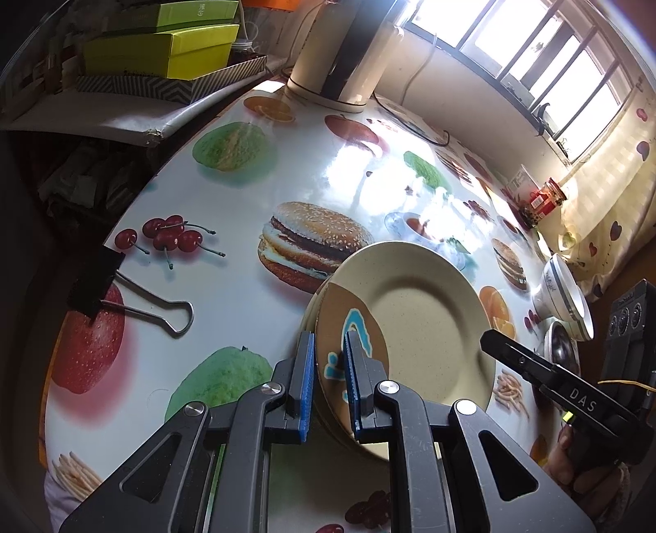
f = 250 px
> what is distance of the spot at [342, 350] to the camera
Measure in centimetres.
12.4
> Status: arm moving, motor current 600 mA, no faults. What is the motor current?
The motor current is 600 mA.
> Looking at this photo, is the spot at [246, 190] or the fruit-print table at [230, 312] farther from where the picture was taken?
spot at [246, 190]
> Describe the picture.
A gripper reaches over a table printed with food pictures, its jaws near a beige plate and a brown piece with a blue and white design, with a bright barred window behind.
> Tell me if the black binder clip at [127, 295] is farther away than the white electric kettle at [345, 62]. (Y/N)
N
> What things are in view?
In view are a beige plate, a brown piece with a blue and white design, a black binder clip, stacked bowls, a silver and black kettle, green and yellow boxes, a window, a curtain and gripper jaws.
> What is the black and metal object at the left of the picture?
It is a binder clip.
